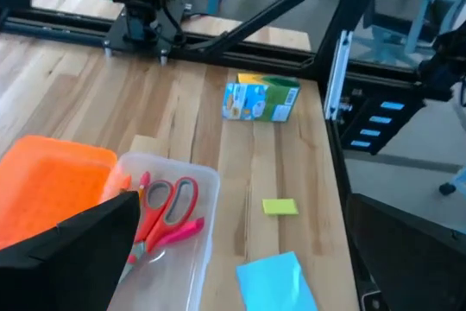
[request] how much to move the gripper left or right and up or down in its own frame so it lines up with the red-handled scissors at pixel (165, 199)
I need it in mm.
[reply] left: 86 mm, down: 117 mm
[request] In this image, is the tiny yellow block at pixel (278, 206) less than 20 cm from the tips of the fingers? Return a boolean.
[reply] false
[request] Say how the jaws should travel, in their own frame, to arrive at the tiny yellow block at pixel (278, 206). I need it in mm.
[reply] right: 64 mm, down: 139 mm, forward: 244 mm
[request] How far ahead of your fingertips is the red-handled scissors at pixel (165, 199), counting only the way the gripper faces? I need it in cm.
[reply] 22 cm
